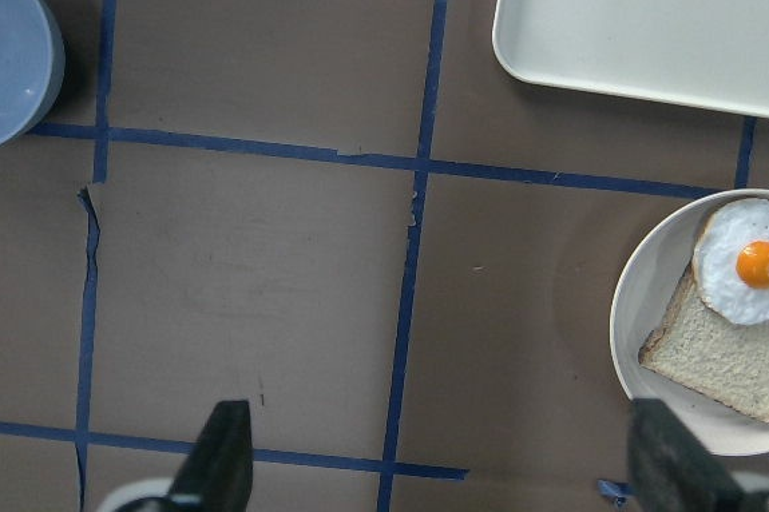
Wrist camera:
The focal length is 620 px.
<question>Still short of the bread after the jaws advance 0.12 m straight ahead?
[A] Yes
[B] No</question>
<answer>A</answer>
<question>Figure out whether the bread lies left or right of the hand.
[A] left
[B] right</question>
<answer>B</answer>
